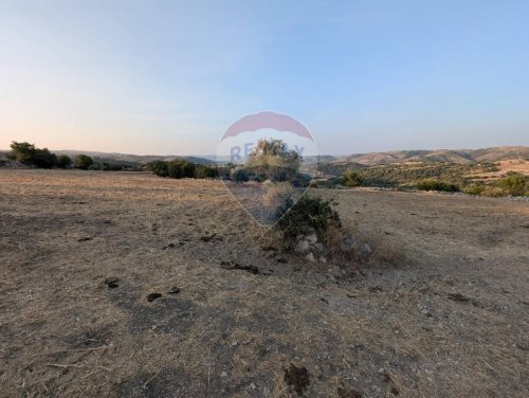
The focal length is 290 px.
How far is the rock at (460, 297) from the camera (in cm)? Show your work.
Edges: (447, 296), (470, 298)
Real size ~ 33.9 cm
Apparent size = sqrt((470 - 447)**2 + (298 - 296)**2) = 23 px
Distance from the camera = focal length * real size / apparent size = 290 * 33.9 / 23 = 427.4 cm
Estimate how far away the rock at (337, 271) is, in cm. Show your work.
Edges: (328, 268), (344, 274)
Real size ~ 30.0 cm
Apparent size = sqrt((344 - 328)**2 + (274 - 268)**2) = 17 px
Distance from the camera = focal length * real size / apparent size = 290 * 30.0 / 17 = 511.8 cm
